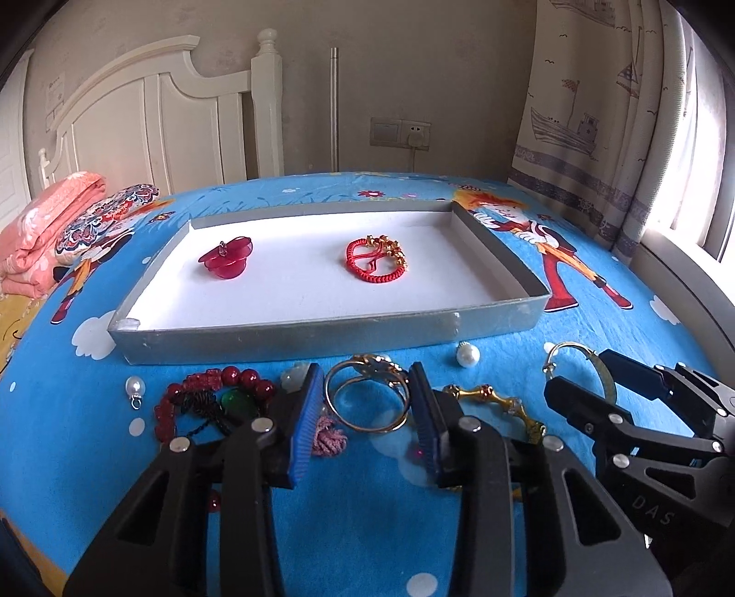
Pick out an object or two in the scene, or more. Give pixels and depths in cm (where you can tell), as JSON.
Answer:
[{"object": "small pearl drop", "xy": [135, 388], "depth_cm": 11.9}, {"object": "loose white pearl", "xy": [467, 354], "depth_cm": 15.3}, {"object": "gold linked bracelet", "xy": [510, 405]}, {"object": "pink knotted charm", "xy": [328, 436], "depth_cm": 11.2}, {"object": "double gold ring bangle", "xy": [367, 399]}, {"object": "shallow grey tray", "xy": [285, 342], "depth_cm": 14.6}]

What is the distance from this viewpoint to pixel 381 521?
0.09 m

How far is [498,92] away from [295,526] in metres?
0.98

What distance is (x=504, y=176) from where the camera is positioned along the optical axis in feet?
2.53

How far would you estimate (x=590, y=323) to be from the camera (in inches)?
7.41

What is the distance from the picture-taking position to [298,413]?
0.08 meters

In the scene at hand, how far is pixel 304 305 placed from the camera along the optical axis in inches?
7.63

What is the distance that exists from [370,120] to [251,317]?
2.461ft

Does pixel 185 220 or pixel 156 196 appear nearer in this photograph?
pixel 185 220

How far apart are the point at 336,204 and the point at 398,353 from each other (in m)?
0.18

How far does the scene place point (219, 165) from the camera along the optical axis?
0.73 m

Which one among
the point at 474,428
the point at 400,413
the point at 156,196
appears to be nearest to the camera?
the point at 474,428

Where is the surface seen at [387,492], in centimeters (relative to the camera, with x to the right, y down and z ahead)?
(0.9, 8.2, 10.3)

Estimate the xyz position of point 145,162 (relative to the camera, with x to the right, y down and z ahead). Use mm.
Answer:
(-800, -506, 695)

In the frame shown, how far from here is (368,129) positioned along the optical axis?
717 mm

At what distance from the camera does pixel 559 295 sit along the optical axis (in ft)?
0.72

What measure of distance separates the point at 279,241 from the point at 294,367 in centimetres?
15.6

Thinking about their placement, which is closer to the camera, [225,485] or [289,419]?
[225,485]
